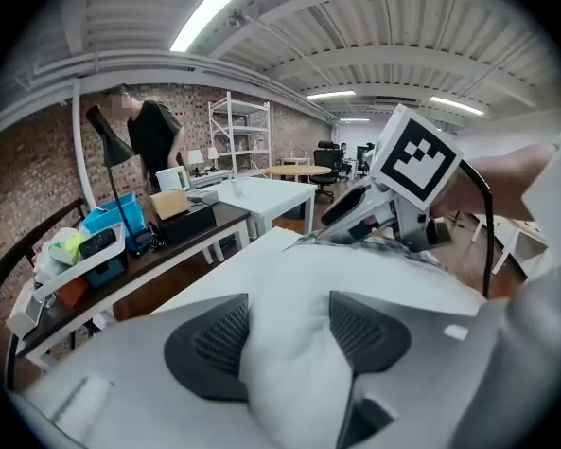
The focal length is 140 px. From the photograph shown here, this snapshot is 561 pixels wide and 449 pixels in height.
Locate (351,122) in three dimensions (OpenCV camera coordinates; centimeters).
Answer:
(293.0, -426.6, 485.0)

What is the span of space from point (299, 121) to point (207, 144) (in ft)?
10.855

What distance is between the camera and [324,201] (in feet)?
9.627

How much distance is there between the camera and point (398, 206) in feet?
0.375

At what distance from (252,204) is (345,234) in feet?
2.019

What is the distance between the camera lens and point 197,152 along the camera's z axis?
1.615 metres

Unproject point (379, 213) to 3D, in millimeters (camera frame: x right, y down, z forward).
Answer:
(107, -12, 136)

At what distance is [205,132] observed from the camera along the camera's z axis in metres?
2.203

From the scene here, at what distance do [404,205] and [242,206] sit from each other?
678 millimetres

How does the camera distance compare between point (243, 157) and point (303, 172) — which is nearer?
point (303, 172)

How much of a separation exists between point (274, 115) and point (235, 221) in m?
3.971

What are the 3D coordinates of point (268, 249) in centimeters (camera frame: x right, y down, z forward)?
(-3.6, 7.3, 40.9)

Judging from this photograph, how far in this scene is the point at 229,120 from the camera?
1873 millimetres

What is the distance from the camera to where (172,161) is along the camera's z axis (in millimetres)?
905

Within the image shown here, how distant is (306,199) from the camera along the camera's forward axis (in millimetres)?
968

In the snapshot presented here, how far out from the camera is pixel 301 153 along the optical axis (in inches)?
186.83

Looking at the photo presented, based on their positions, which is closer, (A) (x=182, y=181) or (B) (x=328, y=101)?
(A) (x=182, y=181)

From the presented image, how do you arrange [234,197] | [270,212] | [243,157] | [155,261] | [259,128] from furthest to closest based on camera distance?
[243,157] → [259,128] → [234,197] → [270,212] → [155,261]

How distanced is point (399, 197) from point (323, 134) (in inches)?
274.16

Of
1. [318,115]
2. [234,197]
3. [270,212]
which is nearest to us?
[270,212]

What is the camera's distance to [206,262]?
1396 mm

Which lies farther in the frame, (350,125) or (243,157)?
(350,125)

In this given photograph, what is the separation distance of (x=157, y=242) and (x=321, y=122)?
684.9 cm
